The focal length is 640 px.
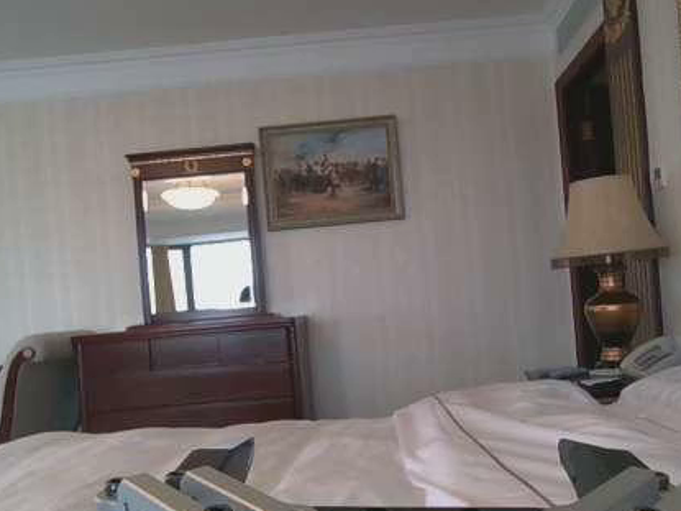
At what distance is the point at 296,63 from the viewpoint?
3797 millimetres

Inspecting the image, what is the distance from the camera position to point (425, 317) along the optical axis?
3.649 meters

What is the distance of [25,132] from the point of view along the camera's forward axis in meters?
3.869

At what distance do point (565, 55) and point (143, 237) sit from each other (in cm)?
253.3

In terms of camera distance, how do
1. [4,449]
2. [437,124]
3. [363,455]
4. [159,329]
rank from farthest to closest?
1. [437,124]
2. [159,329]
3. [4,449]
4. [363,455]

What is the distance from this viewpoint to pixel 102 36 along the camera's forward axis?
3610mm

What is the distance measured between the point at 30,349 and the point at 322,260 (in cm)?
155.2

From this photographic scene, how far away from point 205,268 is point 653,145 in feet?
7.892

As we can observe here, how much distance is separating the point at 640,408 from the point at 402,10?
2.629 m

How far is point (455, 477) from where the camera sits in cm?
83.4

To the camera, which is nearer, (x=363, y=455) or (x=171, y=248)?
(x=363, y=455)

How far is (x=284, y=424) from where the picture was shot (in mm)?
1715

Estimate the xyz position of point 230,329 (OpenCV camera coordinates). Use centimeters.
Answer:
(-54.6, 37.5, 324.7)

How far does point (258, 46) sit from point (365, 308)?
63.71 inches

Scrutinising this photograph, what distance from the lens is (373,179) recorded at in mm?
3719

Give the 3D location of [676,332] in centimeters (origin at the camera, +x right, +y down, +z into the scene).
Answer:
(125.1, 28.6, 230.0)

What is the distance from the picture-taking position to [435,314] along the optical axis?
364.7 centimetres

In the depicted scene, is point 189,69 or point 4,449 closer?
point 4,449

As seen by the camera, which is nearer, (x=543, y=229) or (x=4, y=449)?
(x=4, y=449)

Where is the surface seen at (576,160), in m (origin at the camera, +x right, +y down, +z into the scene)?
(1.291, -0.517, 3.481)

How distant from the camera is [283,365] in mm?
3216

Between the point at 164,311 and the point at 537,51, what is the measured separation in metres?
2.595

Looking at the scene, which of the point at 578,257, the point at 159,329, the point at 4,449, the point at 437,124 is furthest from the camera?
the point at 437,124
